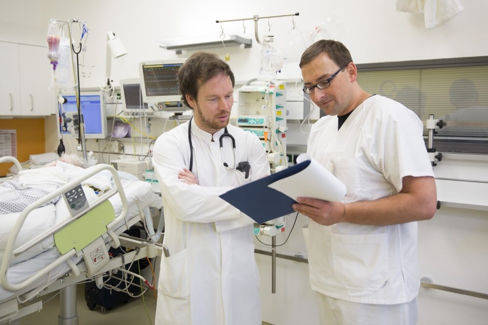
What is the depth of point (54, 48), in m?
2.766
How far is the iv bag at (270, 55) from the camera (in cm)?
245.9
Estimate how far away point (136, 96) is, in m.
3.508
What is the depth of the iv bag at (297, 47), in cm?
247.9
